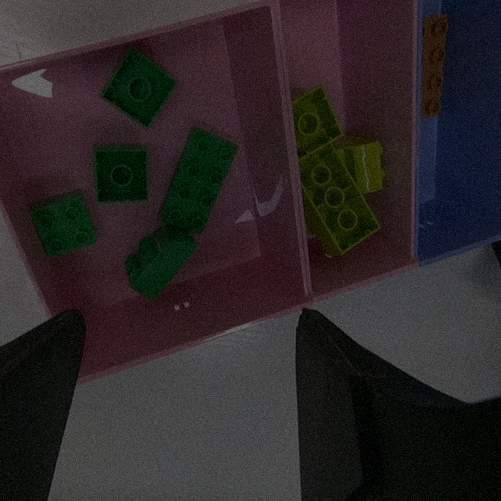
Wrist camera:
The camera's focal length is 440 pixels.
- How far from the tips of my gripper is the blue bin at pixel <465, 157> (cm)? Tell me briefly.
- Roughly 27.2 cm.
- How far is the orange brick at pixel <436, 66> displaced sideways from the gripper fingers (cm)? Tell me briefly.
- Roughly 16.9 cm right.
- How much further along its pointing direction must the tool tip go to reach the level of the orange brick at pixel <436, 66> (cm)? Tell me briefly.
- Around 21.2 cm to go.
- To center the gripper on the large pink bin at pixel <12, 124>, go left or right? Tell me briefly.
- Going by the photo, left.
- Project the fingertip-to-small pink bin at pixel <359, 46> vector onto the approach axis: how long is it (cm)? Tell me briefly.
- 19.2 cm ahead.
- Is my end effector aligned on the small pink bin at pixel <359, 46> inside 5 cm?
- no
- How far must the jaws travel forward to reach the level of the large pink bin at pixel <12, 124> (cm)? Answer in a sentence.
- It's 14.6 cm.
